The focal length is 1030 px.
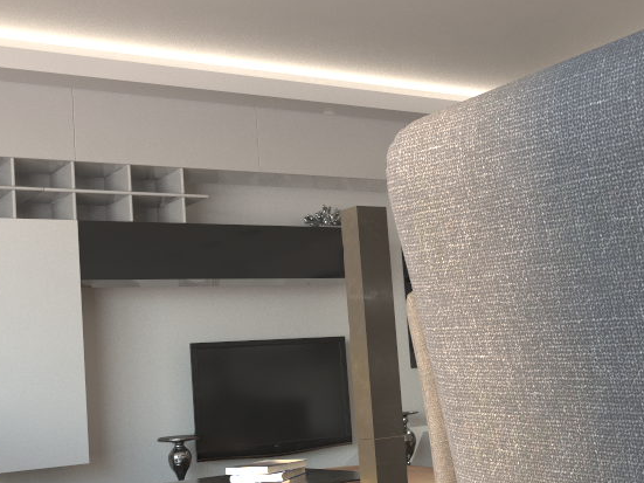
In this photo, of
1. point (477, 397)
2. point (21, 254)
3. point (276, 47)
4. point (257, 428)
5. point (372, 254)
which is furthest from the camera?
point (257, 428)

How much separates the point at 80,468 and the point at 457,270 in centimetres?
555

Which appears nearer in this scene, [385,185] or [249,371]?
[249,371]

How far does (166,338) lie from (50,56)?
1.76 meters

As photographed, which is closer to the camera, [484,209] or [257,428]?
[484,209]

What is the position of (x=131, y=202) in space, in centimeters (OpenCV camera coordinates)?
(-105, -21, 569)

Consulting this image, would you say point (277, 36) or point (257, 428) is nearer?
point (277, 36)

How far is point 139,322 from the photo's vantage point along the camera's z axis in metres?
6.01

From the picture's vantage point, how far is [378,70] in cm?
632

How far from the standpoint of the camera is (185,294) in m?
6.20

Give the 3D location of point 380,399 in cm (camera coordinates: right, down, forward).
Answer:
(14, 39, 253)

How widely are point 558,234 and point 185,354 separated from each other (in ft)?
19.2

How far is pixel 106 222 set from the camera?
5.59 m

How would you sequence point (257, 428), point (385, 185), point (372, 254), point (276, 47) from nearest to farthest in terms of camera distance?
point (372, 254), point (276, 47), point (257, 428), point (385, 185)

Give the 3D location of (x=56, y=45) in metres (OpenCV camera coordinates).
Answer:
(-1.39, -1.03, 5.47)

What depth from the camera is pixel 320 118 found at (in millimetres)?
6475

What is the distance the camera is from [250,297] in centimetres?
644

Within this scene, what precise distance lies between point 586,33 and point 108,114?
2.73 metres

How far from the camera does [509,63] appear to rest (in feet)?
20.9

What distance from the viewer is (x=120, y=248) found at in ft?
18.4

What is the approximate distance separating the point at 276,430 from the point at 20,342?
5.69ft

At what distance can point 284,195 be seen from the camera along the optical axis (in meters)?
6.70

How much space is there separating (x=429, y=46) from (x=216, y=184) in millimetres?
1569
